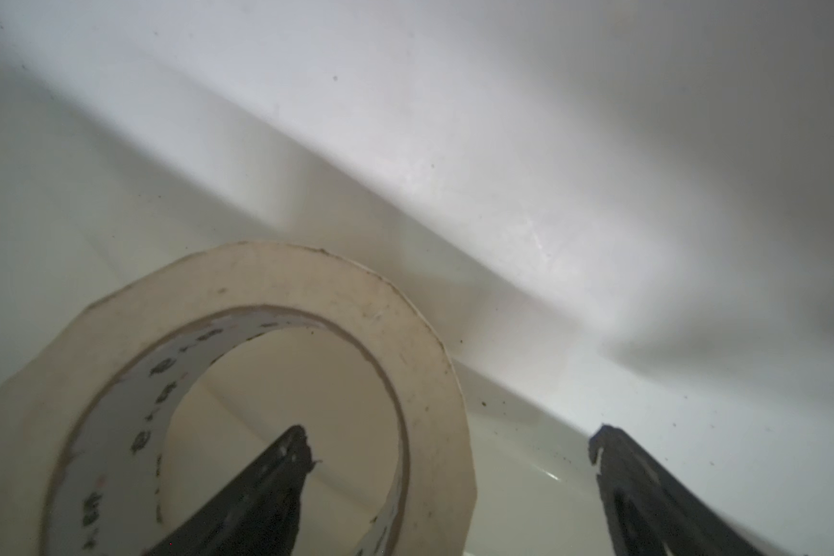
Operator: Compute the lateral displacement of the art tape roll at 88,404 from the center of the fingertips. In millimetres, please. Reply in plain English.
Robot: The off-center distance of the art tape roll at 88,404 from the gripper centerline is 84 mm left.
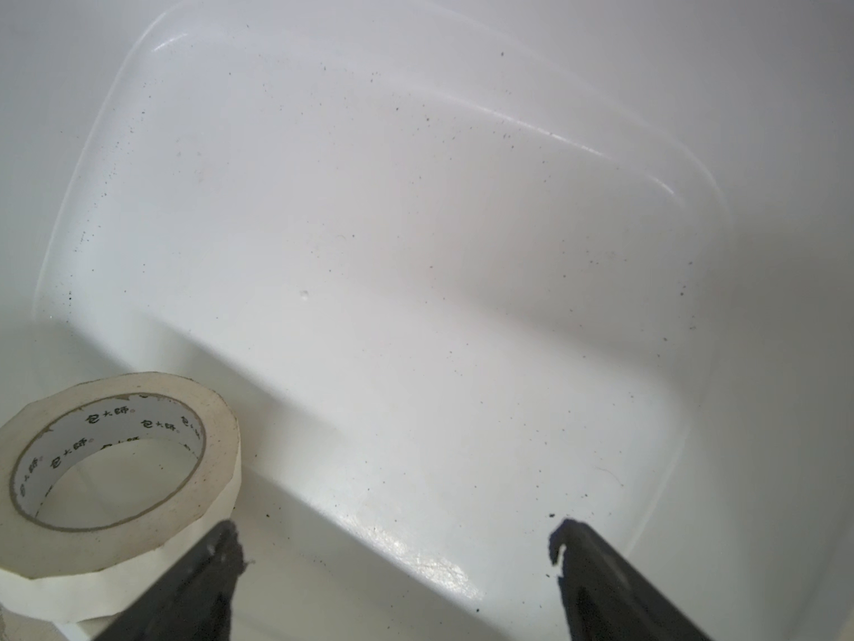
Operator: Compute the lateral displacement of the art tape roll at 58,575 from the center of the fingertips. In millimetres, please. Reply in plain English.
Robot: The off-center distance of the art tape roll at 58,575 from the gripper centerline is 143 mm left.
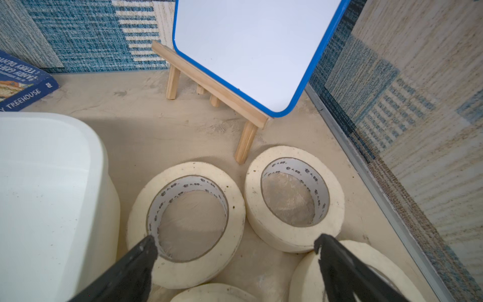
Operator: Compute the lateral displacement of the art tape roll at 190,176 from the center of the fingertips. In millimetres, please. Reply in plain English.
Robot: The off-center distance of the art tape roll at 190,176 from the gripper centerline is 58 mm left.
